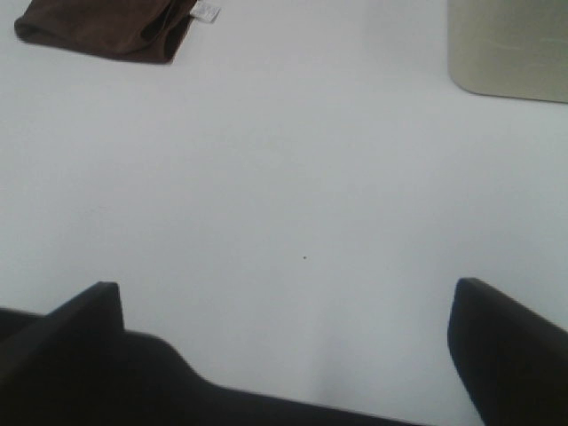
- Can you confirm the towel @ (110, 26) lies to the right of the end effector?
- No
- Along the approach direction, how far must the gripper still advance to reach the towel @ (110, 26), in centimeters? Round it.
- 40 cm more.
